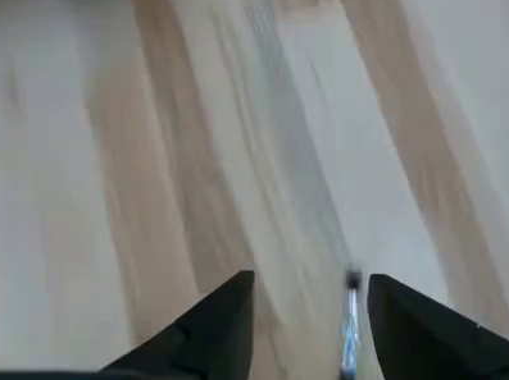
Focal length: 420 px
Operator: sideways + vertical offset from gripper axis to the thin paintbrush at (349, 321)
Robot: Right: 3.0 centimeters; down: 7.5 centimeters
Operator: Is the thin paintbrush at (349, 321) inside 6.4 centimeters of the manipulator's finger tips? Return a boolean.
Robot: False
